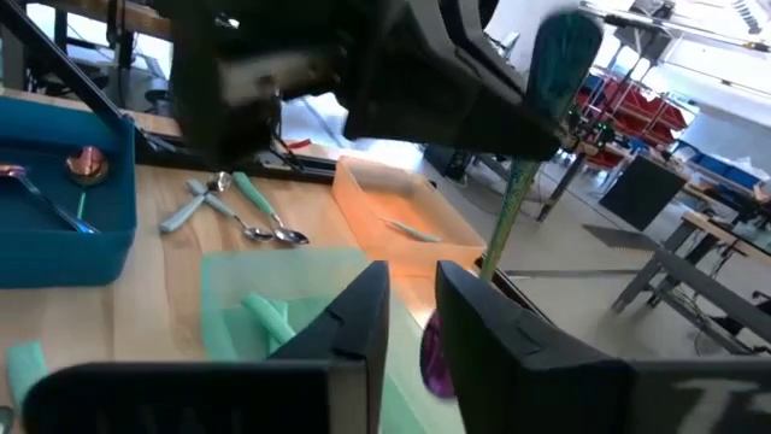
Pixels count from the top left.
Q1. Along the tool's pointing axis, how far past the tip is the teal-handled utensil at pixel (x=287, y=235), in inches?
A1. Still 15in.

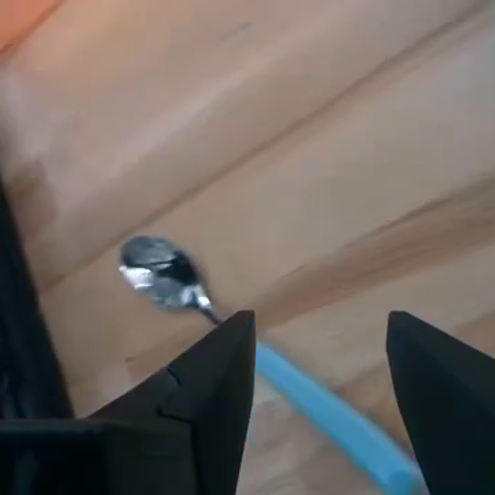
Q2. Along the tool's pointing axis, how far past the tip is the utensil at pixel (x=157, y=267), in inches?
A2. Still 4in.

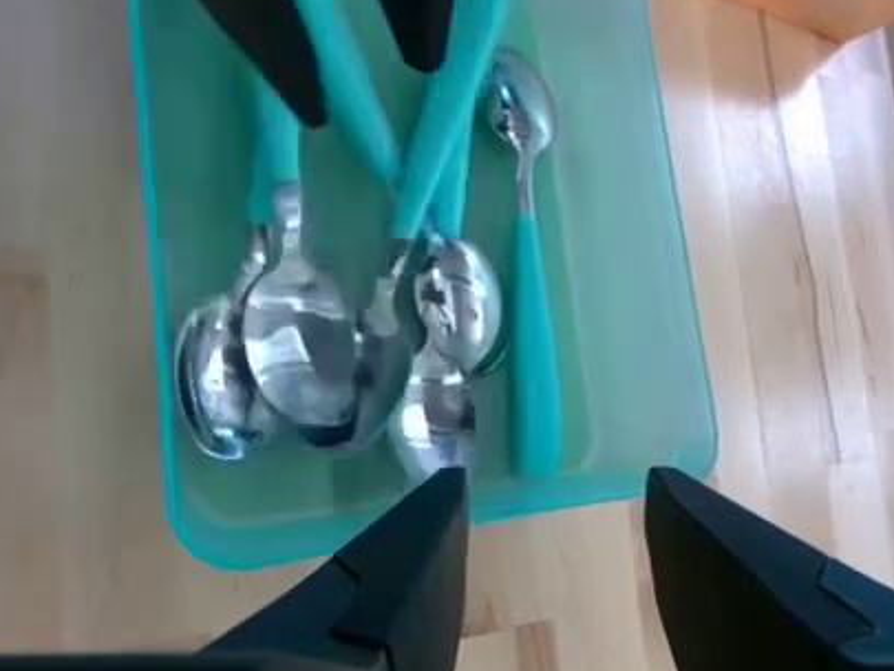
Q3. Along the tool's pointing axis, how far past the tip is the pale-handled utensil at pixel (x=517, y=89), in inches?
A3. Still 9in.

